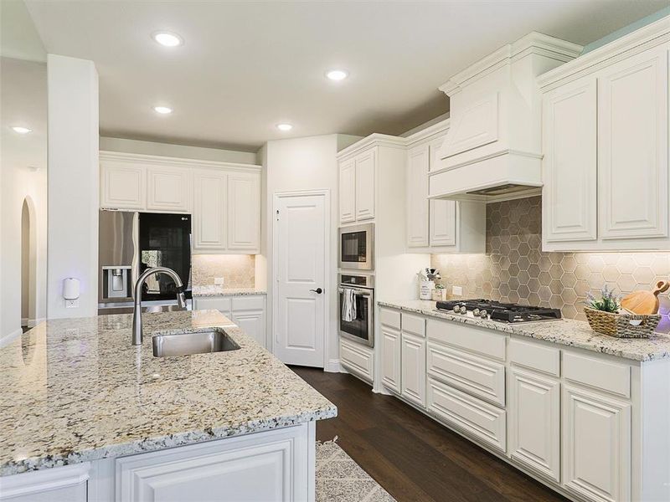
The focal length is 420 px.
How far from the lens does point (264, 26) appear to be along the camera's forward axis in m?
2.59

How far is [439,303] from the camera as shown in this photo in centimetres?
325

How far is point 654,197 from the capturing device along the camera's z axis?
2061mm

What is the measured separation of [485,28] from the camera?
2.56 metres

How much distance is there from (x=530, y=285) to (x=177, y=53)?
3048mm

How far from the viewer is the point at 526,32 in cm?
260

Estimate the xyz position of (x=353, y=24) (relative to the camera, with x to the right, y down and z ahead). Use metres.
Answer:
(0.12, -1.39, 2.56)

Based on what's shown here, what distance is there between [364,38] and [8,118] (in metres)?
3.98

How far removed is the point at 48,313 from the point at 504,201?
3.45 meters

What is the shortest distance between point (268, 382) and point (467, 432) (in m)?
2.01

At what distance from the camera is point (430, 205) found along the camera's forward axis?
12.1 ft

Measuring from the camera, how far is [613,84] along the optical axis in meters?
2.24

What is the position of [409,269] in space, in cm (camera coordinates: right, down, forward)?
(74, 19, 411)

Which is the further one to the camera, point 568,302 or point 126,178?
point 126,178

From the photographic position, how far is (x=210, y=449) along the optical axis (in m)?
1.07

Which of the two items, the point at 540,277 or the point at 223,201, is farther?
the point at 223,201

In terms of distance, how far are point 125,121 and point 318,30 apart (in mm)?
2736

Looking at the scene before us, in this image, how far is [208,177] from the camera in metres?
5.02

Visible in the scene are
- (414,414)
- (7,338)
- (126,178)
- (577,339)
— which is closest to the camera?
(577,339)

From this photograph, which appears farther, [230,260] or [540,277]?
[230,260]

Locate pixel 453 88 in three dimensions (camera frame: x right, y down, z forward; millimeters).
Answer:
(910, -1251, 3195)

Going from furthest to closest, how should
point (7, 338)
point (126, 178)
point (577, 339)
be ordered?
point (7, 338) > point (126, 178) > point (577, 339)

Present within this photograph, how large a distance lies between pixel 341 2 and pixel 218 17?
2.46ft
